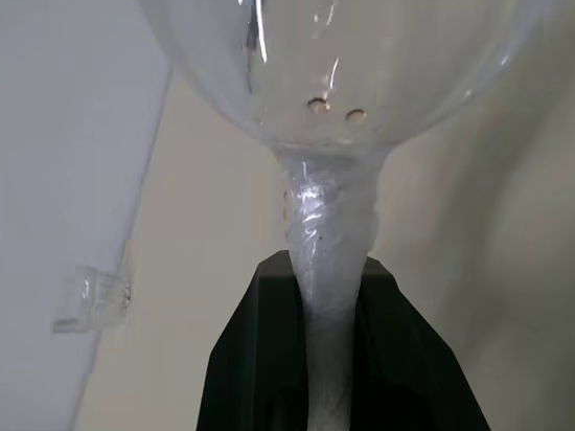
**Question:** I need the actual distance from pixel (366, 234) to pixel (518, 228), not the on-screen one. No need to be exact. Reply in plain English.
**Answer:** The distance separating pixel (366, 234) and pixel (518, 228) is roughly 7 cm.

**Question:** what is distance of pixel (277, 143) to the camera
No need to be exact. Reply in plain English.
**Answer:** The distance from the camera to pixel (277, 143) is 7 cm.

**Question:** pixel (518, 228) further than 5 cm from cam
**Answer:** Yep.

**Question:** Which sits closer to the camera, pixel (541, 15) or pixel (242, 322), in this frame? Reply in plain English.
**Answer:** Looking at pixel (541, 15) and pixel (242, 322), the camera sits closer to pixel (242, 322).

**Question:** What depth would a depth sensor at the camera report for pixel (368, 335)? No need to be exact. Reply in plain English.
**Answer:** The z-distance from the camera to pixel (368, 335) is 6 cm.

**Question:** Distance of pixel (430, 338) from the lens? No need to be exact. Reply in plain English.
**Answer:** The z-distance from the camera to pixel (430, 338) is 6 cm.

